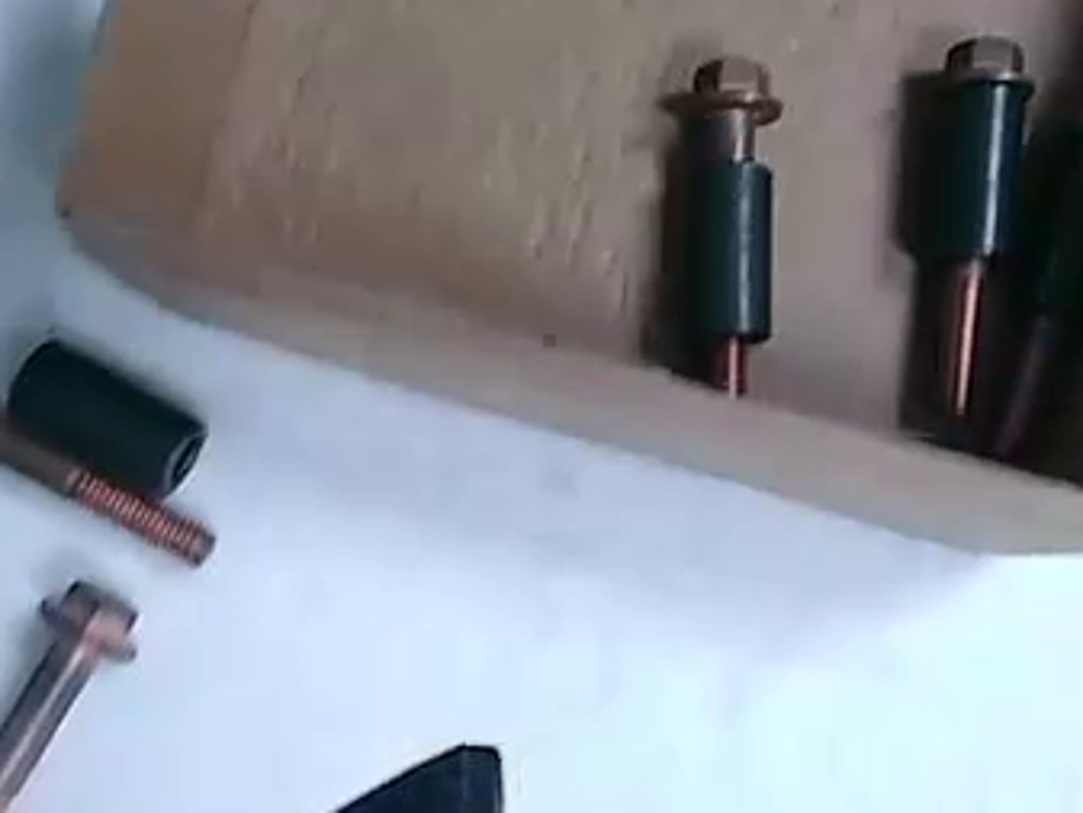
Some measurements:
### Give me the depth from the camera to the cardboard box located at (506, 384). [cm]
26.4 cm

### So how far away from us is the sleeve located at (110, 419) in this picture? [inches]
10.9 in

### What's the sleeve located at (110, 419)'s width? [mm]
19 mm

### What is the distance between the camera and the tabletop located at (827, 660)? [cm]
30.0 cm

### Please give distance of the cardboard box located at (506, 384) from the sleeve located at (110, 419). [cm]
7.7 cm

